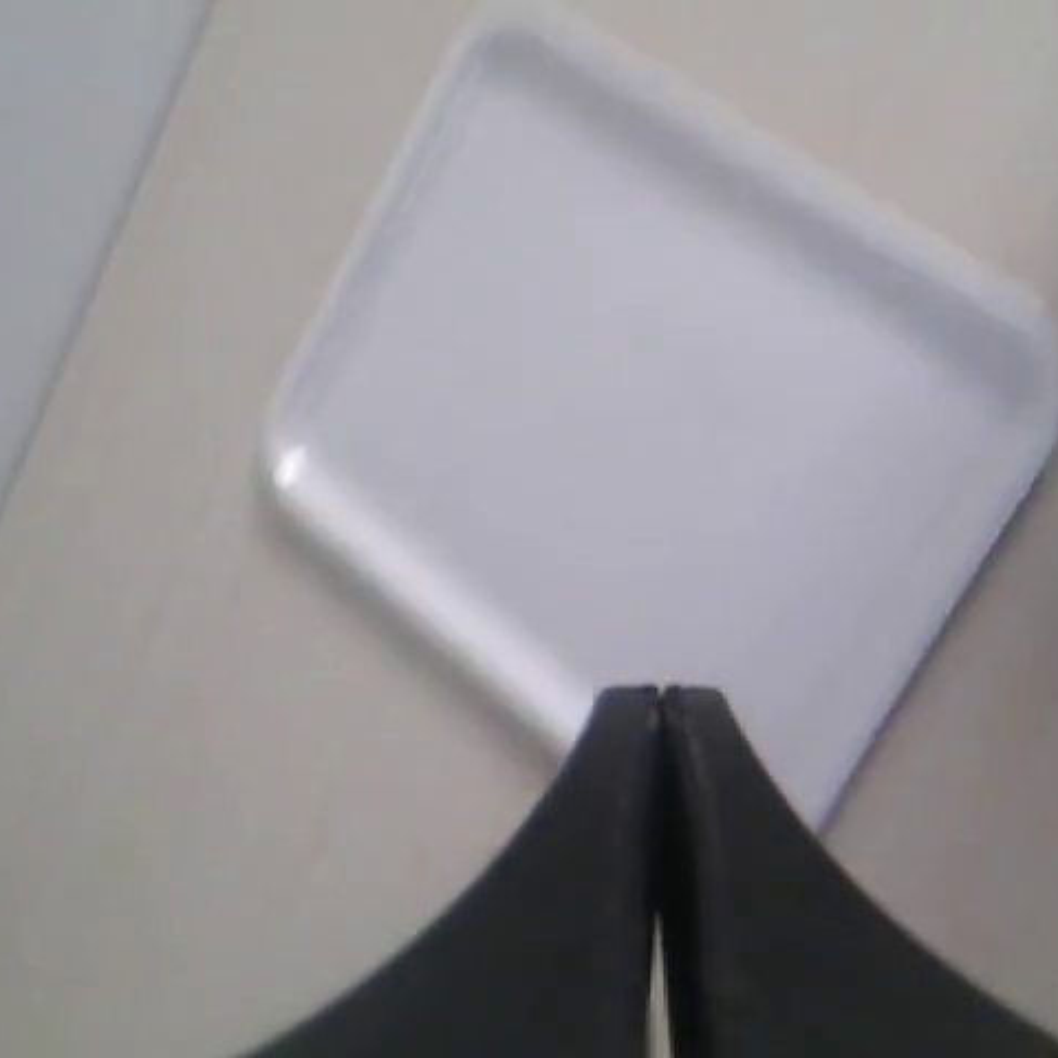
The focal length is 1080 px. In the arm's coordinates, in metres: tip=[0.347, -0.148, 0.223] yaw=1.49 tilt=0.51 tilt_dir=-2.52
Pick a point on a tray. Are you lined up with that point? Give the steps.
Tray: at (664, 395)
Going straight down, the gripper lands at: (921, 593)
Offset right in the image ≈ -0.091 m
Offset up in the image ≈ 0.068 m
Image right, in the arm's axes = (cos(yaw), sin(yaw)) = (cos(1.49), sin(1.49)) = (0.081, 0.997)
Image up, in the arm's axes = (-sin(yaw), cos(yaw)) = (-0.997, 0.081)
Move = offset right × image right + offset up × image up = -0.091 × (0.081, 0.997) + 0.068 × (-0.997, 0.081) = (-0.075, -0.085) m
Goal = tip + move = (0.347, -0.148) + (-0.075, -0.085) = (0.272, -0.233) m
Distance to move = √((-0.075)² + (-0.085)²) = 0.113 m
Lined up (within 0.02 m)? 0.113 ≥ 0.02, so no
